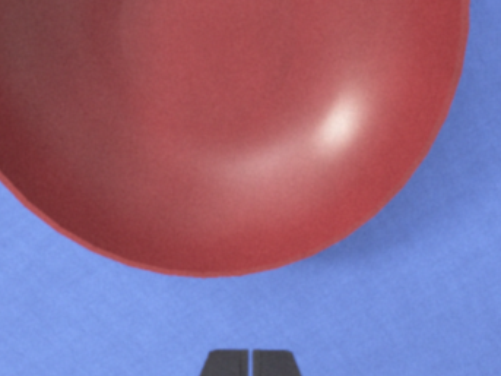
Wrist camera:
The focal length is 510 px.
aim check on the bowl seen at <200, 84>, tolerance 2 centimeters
No
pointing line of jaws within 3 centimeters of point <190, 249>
No
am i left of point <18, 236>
No
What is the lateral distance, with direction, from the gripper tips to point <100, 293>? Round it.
8 centimeters left
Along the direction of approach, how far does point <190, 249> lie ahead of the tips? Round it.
10 centimeters
